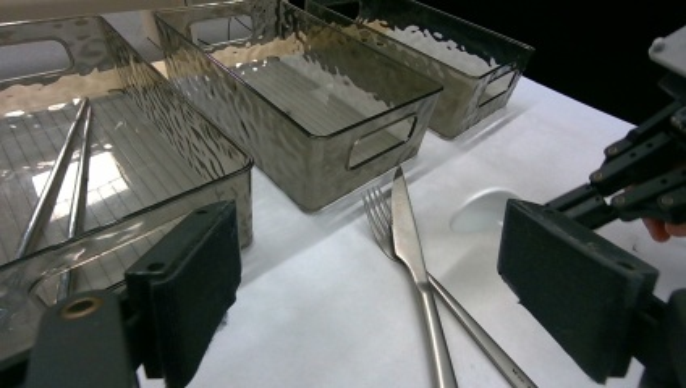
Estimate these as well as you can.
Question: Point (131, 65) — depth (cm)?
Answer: 30.7

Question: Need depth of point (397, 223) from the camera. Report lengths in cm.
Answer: 27.9

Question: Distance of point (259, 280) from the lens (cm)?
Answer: 23.8

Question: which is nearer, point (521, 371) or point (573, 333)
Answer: point (573, 333)

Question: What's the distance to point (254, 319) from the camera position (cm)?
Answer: 21.8

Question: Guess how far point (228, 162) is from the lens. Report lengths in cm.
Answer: 23.3

